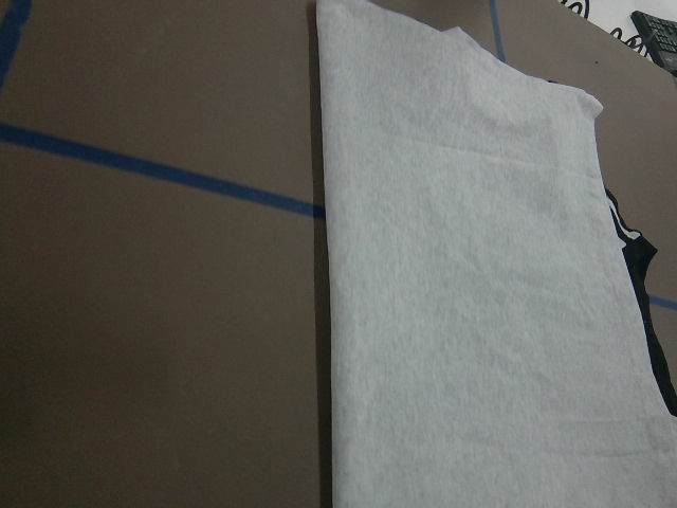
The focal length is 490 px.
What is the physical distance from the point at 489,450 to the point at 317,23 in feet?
1.081

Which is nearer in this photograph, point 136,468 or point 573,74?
point 136,468

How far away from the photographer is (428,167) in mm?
381

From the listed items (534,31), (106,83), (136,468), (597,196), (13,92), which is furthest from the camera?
(534,31)

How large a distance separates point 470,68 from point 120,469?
40.5 cm

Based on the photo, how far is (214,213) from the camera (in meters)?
0.278

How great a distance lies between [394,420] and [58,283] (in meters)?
0.194

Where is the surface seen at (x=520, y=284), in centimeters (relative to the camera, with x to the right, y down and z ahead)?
(14.4, 2.2, 39.1)

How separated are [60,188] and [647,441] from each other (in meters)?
0.466

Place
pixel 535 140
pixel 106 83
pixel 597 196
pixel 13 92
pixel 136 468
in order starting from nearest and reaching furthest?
pixel 136 468
pixel 13 92
pixel 106 83
pixel 535 140
pixel 597 196

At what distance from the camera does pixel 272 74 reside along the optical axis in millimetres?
335

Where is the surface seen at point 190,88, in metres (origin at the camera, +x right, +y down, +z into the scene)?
(-0.090, -0.103, 0.300)

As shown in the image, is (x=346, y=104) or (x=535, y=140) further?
(x=535, y=140)

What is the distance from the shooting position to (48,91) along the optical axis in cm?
25.5

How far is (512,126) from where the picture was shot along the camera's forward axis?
447mm

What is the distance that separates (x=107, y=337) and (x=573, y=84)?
0.558 meters

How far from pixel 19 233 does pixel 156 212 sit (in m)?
0.063

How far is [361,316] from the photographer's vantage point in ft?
0.996

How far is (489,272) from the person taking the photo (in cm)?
37.8

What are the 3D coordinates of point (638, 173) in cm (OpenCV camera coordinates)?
(34.9, -9.8, 57.2)

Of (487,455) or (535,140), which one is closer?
(487,455)

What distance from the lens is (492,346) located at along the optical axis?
13.93 inches

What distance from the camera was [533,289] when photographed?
397 millimetres
